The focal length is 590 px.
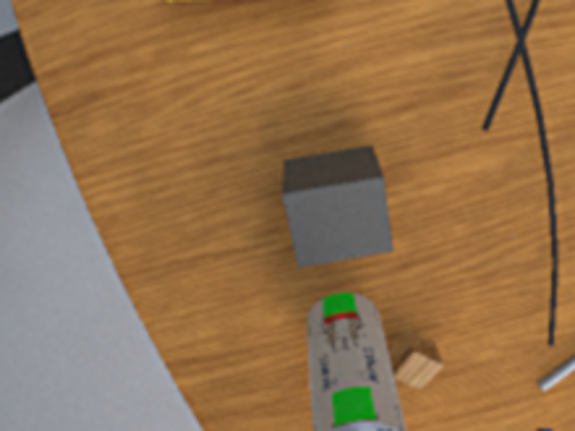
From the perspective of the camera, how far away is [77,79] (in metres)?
0.349

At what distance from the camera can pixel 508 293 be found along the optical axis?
41.3 cm

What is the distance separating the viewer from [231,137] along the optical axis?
364 mm

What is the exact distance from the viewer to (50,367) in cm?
121.7

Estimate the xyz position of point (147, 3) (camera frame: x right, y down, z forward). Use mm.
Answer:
(-86, -123, 329)

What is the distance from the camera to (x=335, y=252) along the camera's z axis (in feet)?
1.105

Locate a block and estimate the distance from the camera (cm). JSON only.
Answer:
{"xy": [335, 205], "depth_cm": 32.4}

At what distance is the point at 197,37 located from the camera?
1.108 feet

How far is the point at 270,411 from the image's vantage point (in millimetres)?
463

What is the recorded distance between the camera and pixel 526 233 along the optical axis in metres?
0.391

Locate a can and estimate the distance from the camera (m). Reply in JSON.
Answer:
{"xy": [351, 385], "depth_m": 0.321}
